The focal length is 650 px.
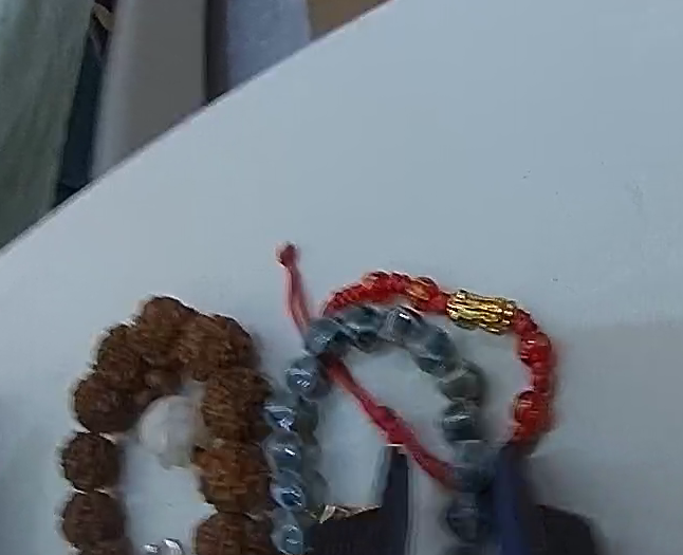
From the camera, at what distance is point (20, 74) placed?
1.726 feet

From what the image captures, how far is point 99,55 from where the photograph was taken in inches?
27.07

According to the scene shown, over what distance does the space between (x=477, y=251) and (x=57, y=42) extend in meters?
0.598

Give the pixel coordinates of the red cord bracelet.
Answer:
(499, 322)

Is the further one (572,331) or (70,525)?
(70,525)

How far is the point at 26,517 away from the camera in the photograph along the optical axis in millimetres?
207

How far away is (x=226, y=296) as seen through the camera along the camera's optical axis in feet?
0.616

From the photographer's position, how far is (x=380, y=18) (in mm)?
199

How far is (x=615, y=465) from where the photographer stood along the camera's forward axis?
0.378 feet

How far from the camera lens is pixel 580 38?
15.5 centimetres

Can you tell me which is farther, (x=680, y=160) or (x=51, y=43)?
(x=51, y=43)

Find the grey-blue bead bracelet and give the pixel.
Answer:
(463,421)

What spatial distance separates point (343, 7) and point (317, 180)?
0.856m

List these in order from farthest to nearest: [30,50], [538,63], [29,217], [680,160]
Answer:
[30,50], [29,217], [538,63], [680,160]

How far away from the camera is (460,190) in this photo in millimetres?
157

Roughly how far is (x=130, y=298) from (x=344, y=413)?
0.319 ft

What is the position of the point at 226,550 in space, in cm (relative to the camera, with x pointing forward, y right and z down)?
(14.2, -2.9, 6.3)

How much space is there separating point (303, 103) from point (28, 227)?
36.7 cm

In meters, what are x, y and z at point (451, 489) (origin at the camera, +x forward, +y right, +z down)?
(0.128, 0.022, 0.044)
